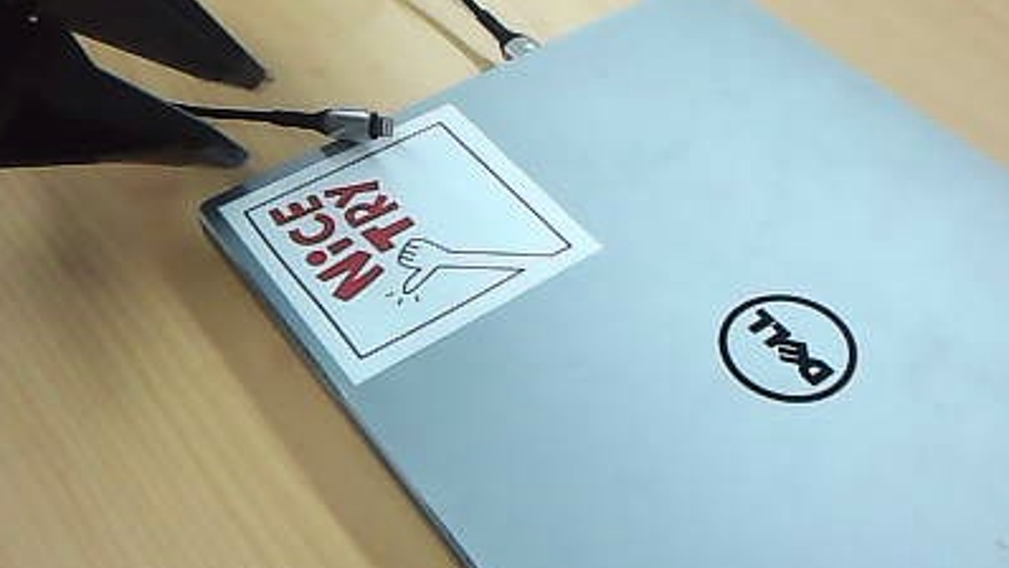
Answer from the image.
<question>Toward which side of the frame must the silver laptop be moved to get to the red-and-white sticker? Say left or right.</question>
<answer>Left</answer>
<question>So the gripper opens to 12 cm. Is the red-and-white sticker too wide for it? Yes or no?</question>
<answer>No</answer>
<question>Looking from the red-and-white sticker in the image, is the silver laptop up or down?</question>
<answer>Down</answer>
